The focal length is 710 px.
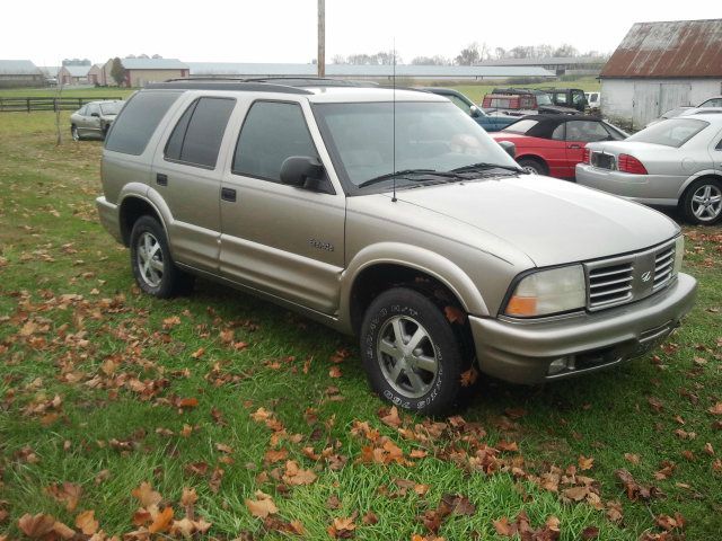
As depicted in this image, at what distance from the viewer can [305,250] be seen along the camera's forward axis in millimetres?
4684

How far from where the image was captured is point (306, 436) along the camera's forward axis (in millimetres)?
4016

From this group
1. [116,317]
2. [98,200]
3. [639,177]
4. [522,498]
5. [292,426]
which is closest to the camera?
[522,498]

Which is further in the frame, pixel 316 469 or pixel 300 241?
pixel 300 241

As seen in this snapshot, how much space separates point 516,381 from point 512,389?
0.93 meters

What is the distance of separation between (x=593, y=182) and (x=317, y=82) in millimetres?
5771

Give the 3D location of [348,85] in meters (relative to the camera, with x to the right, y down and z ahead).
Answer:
(-0.10, -1.44, 5.49)

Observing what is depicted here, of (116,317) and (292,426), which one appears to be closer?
(292,426)

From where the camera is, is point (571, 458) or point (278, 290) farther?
point (278, 290)

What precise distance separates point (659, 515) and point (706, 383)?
67.6 inches

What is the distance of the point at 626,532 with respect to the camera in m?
3.21

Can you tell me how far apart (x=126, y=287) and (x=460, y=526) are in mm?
4668

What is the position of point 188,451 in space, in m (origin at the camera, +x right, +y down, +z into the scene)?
(-0.93, 0.98, 3.81)

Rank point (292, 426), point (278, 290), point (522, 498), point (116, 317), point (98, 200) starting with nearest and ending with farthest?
point (522, 498) → point (292, 426) → point (278, 290) → point (116, 317) → point (98, 200)

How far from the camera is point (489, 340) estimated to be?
368cm

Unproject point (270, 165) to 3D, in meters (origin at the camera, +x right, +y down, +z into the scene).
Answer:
(-0.64, -0.74, 4.98)

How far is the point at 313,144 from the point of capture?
4.68m

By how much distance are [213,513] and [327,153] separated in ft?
7.64

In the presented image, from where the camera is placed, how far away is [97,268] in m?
7.53

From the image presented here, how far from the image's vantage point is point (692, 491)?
3541 millimetres

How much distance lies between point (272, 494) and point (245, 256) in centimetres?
212

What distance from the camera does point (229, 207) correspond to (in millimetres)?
5219

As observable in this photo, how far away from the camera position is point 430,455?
3793 mm
